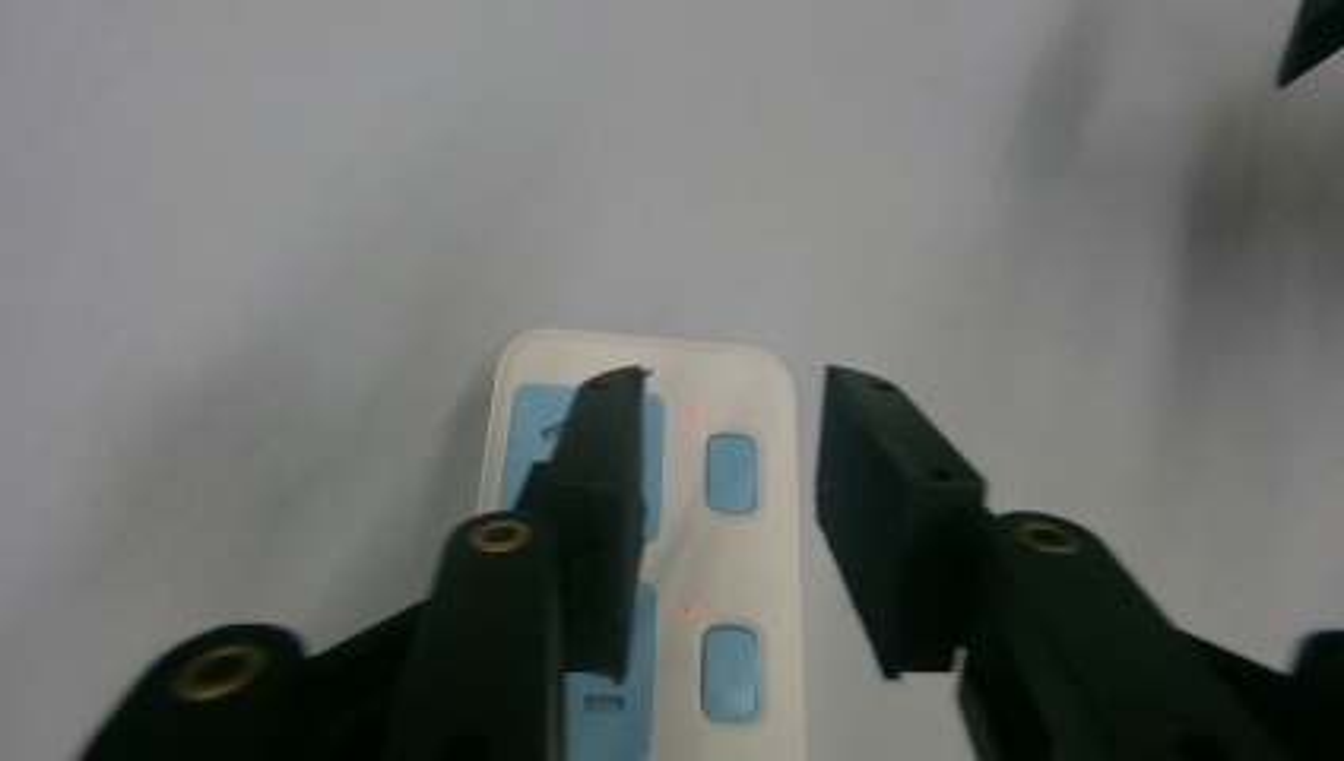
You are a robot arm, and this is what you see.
**Give me the longest visible dimension of the blue switch at (730, 657). [cm] A rough figure will do. Leave out the unit.**
2

**From where this photo was taken, how far away is the white power strip in cm? A rough figure will do. Leave out the unit.**
14

**What is the distance between the blue switch at (730, 657) and the white power strip at (708, 702), measured point to point in cm? A rough figure will do. Leave out the unit.**
1

